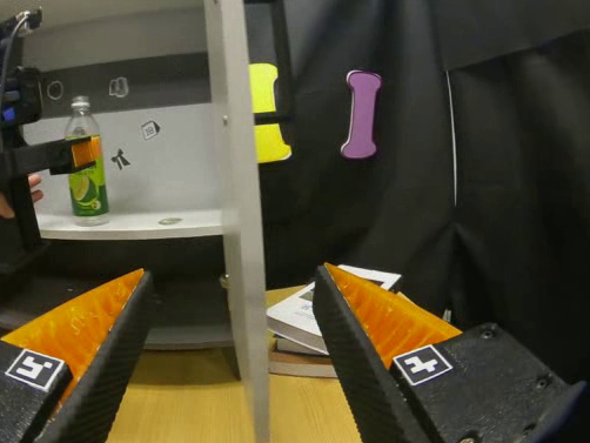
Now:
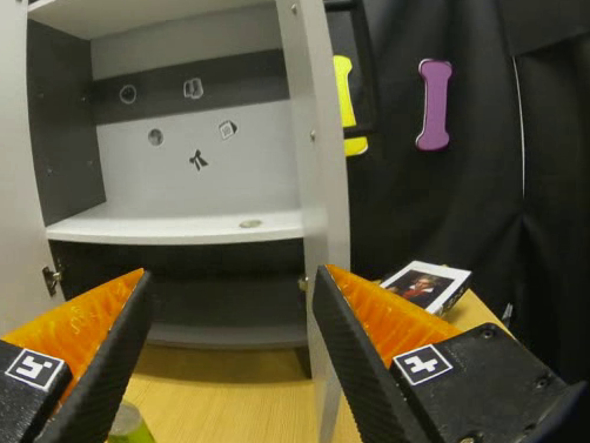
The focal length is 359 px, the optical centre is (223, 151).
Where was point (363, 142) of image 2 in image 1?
[286, 150]
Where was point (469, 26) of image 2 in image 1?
[402, 40]
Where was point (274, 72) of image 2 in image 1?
[198, 75]
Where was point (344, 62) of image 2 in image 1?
[270, 70]
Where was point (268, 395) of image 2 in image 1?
[199, 396]
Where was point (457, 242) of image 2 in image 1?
[385, 248]
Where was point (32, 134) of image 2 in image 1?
out of view
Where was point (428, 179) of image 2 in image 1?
[353, 186]
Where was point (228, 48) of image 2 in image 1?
[156, 49]
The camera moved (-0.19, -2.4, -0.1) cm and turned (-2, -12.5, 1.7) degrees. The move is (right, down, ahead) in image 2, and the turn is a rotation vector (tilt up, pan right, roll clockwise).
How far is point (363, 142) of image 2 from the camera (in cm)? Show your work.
Same point in image 1: (286, 150)
Lens distortion: too large to triangulate
Depth ≈ 92.4 cm
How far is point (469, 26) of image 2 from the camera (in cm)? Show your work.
Same point in image 1: (402, 40)
Lens distortion: too large to triangulate
Depth ≈ 80.6 cm
